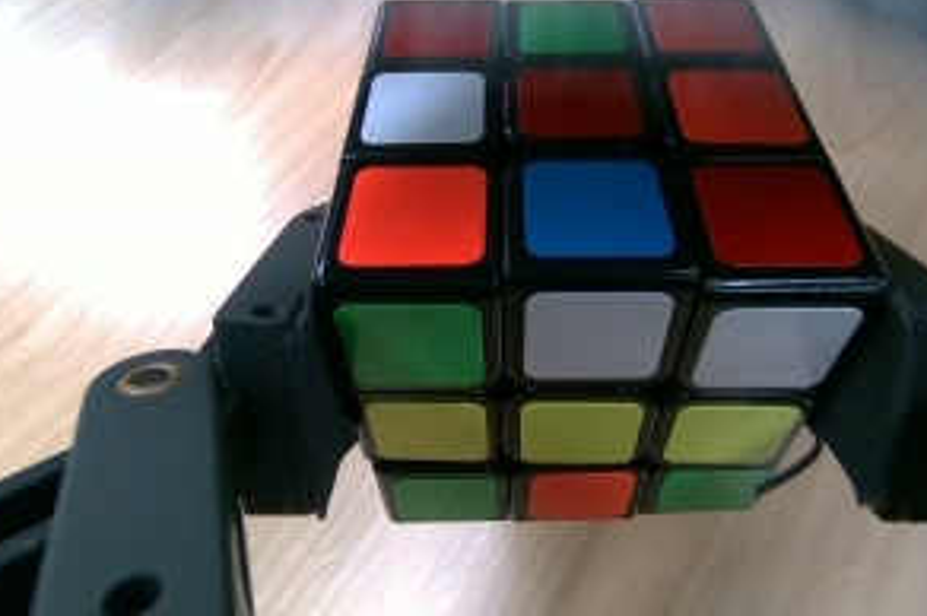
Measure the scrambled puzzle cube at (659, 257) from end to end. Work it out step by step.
Real span ≈ 6.3 cm
Edges: (321, 262), (874, 255)
Apparent span = √((874 - 321)² + (262 - 255)²) = 553 px
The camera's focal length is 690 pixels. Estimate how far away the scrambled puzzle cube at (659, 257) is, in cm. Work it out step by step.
Depth = focal length × real span / apparent span = 690 × 6.3 / 553 = 7.9 cm
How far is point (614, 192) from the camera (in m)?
0.084
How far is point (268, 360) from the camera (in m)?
0.073
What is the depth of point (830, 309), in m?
0.078
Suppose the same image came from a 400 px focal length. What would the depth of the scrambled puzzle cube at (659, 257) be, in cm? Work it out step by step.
Depth = focal length × real span / apparent span = 400 × 6.3 / 553 = 4.6 cm
